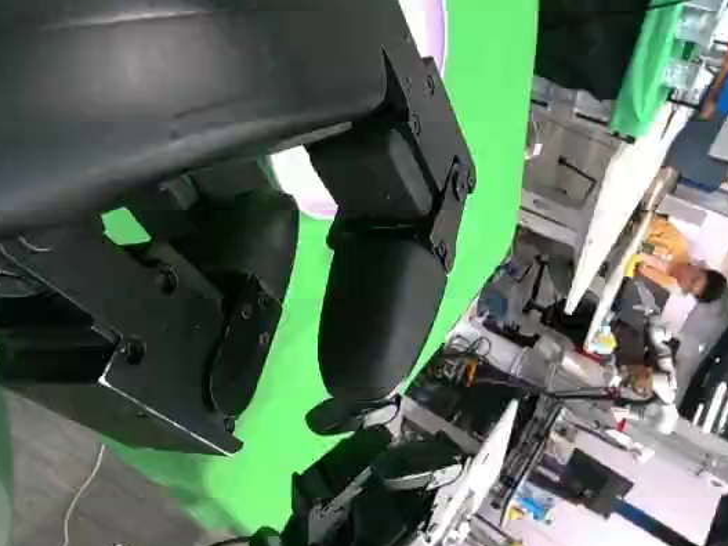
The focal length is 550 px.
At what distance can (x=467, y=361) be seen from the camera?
9.384ft

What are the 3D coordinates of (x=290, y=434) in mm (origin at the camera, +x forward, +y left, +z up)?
(540, 71, -158)

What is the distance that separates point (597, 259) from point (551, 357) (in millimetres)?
1312

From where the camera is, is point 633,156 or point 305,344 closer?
point 305,344

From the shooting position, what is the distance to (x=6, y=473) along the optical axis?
357 millimetres

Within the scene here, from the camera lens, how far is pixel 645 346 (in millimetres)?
2386

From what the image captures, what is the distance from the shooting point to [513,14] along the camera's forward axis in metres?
0.56

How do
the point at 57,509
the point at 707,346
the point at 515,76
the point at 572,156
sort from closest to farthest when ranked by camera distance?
the point at 515,76
the point at 57,509
the point at 572,156
the point at 707,346

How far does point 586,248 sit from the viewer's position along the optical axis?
4.378 ft

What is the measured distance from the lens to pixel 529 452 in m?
2.75

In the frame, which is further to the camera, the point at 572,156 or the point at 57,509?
the point at 572,156

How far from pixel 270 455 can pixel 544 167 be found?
10.615 feet

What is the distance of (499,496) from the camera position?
8.952 feet

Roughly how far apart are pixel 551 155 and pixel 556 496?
204.1 cm

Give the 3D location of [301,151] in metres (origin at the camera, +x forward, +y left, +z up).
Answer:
(0.381, 0.043, 0.085)

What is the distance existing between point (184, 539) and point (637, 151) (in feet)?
5.16

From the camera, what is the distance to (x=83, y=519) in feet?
3.99

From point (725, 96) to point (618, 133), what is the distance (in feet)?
0.65

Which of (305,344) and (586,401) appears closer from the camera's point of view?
(305,344)

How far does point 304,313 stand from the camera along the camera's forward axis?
1.548 feet

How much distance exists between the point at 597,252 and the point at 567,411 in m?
1.52

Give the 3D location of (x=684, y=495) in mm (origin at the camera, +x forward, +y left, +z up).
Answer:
(2725, -1655, -1157)

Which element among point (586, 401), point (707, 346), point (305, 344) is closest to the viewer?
point (305, 344)
